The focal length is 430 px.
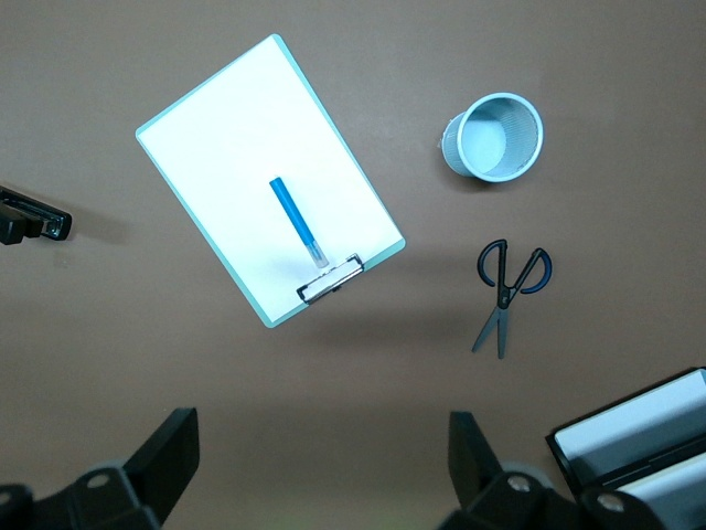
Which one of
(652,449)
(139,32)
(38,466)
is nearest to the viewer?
(139,32)

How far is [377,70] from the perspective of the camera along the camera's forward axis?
0.524 metres

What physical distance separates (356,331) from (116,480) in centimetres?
48.4

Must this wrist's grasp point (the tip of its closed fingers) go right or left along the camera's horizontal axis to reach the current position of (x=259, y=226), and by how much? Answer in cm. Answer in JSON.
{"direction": "left", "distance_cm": 11.5}

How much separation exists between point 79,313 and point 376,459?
0.469 m

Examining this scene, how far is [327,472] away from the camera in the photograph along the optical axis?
0.627 m

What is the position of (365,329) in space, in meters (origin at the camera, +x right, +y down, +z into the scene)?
(0.014, 0.086, 0.586)

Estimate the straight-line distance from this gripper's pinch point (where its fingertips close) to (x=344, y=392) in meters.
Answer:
0.455

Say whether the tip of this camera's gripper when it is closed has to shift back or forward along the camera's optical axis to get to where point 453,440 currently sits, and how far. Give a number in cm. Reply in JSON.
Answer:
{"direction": "back", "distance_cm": 2.4}

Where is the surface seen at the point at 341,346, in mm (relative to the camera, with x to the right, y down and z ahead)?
(-20, 109, 591)

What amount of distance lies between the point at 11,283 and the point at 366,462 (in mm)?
558

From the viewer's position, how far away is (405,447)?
2.026 feet

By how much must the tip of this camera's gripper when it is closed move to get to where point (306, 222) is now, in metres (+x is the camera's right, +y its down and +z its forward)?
(-0.054, -0.118, 0.393)

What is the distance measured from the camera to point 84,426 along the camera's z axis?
0.620m

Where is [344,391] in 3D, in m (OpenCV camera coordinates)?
(-0.015, 0.176, 0.603)

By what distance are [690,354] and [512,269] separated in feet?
0.915

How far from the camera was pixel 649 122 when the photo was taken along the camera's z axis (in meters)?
0.529

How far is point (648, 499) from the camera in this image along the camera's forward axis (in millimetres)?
486

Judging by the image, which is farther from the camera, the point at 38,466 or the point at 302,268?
the point at 38,466

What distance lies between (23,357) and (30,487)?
0.684 feet

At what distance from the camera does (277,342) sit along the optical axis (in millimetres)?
592

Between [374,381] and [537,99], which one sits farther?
[374,381]

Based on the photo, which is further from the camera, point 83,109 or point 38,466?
point 38,466

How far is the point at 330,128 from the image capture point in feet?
1.760

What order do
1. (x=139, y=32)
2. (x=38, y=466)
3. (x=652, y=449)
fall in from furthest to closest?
(x=38, y=466) → (x=652, y=449) → (x=139, y=32)

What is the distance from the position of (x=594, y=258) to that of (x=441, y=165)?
0.239 meters

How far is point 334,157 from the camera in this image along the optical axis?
21.37 inches
